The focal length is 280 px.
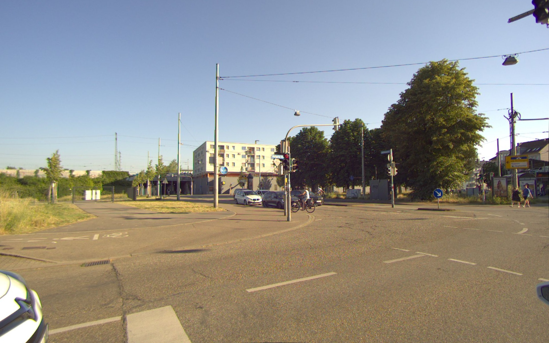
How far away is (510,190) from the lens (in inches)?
958

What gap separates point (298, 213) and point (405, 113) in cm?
2556

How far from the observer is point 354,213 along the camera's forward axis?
50.2 feet

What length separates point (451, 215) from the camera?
1309 centimetres

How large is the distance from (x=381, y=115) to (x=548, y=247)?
2922 centimetres

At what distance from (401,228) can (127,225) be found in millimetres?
10468

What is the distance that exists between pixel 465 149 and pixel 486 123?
591cm

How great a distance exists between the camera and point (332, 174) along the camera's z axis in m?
59.2

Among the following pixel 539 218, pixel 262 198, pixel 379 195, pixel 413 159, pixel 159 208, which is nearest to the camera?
pixel 539 218

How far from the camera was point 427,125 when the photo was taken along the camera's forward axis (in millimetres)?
33041

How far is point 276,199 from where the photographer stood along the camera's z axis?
23.0 metres

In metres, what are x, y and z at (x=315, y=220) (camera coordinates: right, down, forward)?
(1.82, 2.10, 13.08)

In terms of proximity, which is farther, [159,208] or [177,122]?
[177,122]

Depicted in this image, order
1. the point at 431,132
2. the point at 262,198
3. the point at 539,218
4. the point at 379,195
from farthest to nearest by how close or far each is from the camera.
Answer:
the point at 379,195, the point at 431,132, the point at 262,198, the point at 539,218

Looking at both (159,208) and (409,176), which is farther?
(409,176)

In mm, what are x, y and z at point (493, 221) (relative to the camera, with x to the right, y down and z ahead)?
(8301, 1758, 10795)

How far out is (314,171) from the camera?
54917 millimetres

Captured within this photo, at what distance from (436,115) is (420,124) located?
3384 millimetres

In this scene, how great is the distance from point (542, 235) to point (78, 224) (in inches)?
625

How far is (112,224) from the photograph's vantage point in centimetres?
1166

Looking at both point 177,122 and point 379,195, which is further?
point 379,195

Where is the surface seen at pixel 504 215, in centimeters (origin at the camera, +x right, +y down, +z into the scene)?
(1009, 179, 1245)

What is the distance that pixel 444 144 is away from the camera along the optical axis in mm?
32509
